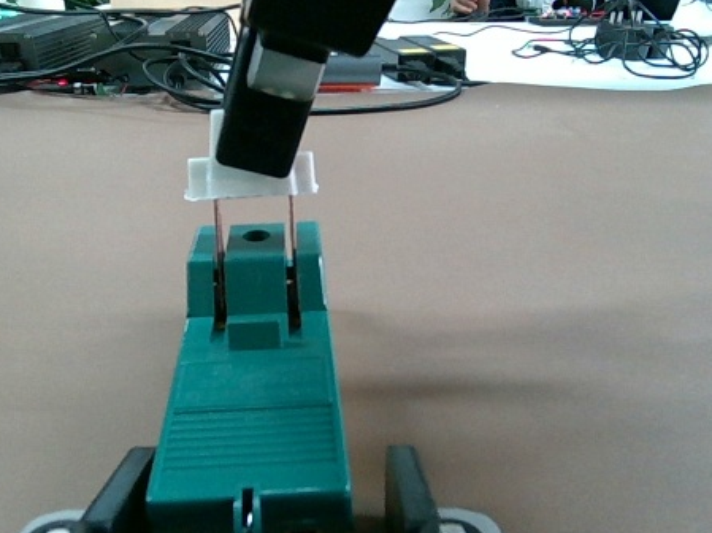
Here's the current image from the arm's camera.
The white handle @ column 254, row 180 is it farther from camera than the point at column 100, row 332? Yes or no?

no

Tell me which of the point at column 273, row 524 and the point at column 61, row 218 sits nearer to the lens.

the point at column 273, row 524

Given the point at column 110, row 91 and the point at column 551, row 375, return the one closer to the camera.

the point at column 551, row 375

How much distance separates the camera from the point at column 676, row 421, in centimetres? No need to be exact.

approximately 19 centimeters

